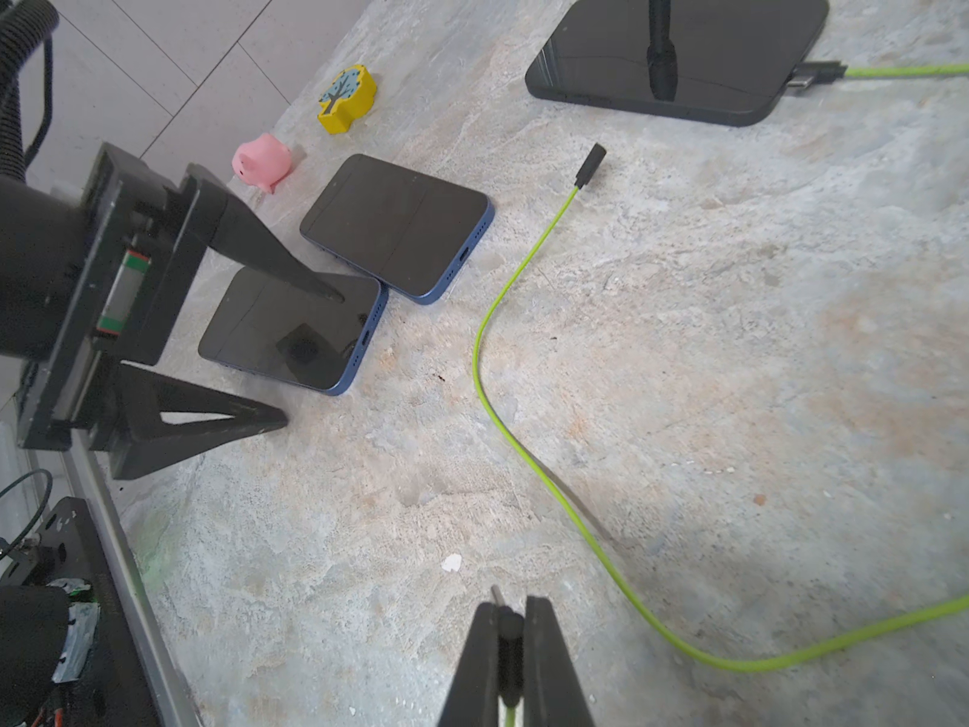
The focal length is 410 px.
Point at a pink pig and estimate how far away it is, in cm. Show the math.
Location: (260, 162)
Opposite edges: (246, 182), (278, 139)
Span in pixels = √((278 − 246)² + (182 − 139)²) = 54 px
True span ≈ 4.3 cm
Depth = focal length × true span ÷ span in pixels = 410 × 4.3 ÷ 54 = 32.6 cm
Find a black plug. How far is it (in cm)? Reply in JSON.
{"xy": [596, 155], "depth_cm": 20.1}
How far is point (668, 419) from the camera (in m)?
0.158
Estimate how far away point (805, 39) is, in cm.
19.0
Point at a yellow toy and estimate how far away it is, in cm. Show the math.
Location: (345, 102)
Opposite edges: (322, 124), (370, 76)
Span in pixels = √((370 − 322)² + (124 − 76)²) = 68 px
True span ≈ 5.4 cm
Depth = focal length × true span ÷ span in pixels = 410 × 5.4 ÷ 68 = 32.6 cm
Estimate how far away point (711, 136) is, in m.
0.199
